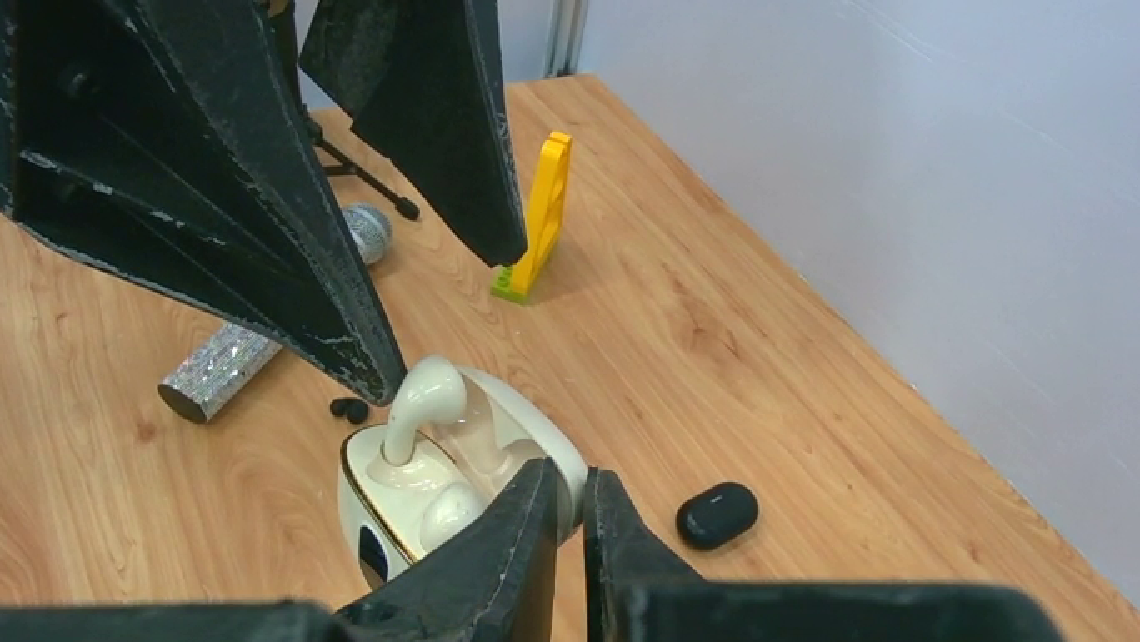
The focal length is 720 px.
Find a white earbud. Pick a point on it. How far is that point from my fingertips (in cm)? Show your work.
Where the fingertips would meet: at (571, 482), depth ≈ 14.9 cm
White earbud: at (442, 516), depth ≈ 14.3 cm
Forward = object depth - fingertip depth = 14.3 - 14.9 = -0.6 cm
Right of the fingertips ≈ -2.6 cm
Down from the fingertips ≈ 0.6 cm
Straight-line distance = sqrt(forward^2 + right^2 + down^2) = sqrt((-0.6)^2 + (-2.6)^2 + 0.6^2) = 2.7 cm
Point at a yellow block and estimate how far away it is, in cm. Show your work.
Pixel: (505, 282)
Edge pixels: (512, 299), (569, 137)
Size in the image = sqrt((569 - 512)^2 + (299 - 137)^2) = 172 px
Actual size ≈ 14.2 cm
Distance from the camera = focal length * actual size / size in the image = 720 * 14.2 / 172 = 59.4 cm
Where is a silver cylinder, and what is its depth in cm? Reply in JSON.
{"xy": [235, 351], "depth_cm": 49.5}
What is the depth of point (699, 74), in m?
0.763
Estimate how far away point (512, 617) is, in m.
0.075
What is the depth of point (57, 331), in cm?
51.5
